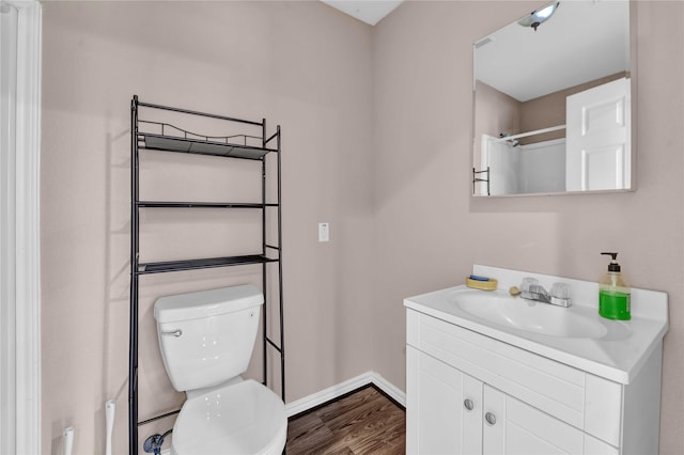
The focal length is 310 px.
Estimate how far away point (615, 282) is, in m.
1.025
